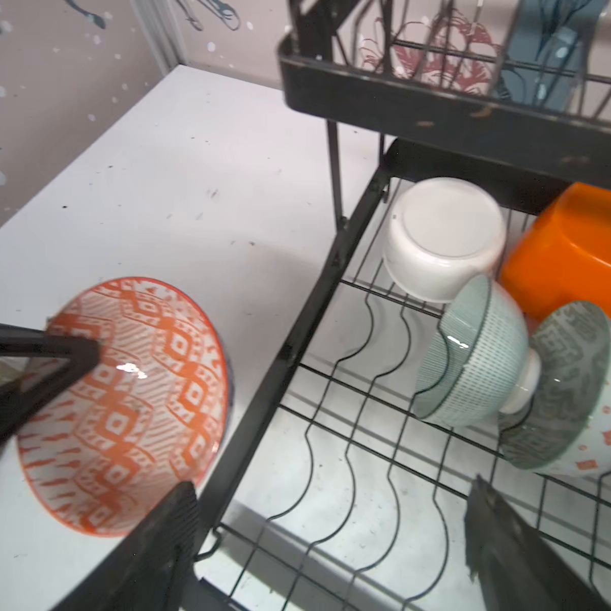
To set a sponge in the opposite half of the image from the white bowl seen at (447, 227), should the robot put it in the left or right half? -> left
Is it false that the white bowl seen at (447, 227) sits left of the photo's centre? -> yes
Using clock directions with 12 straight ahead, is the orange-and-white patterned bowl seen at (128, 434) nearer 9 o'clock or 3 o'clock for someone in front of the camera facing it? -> 3 o'clock
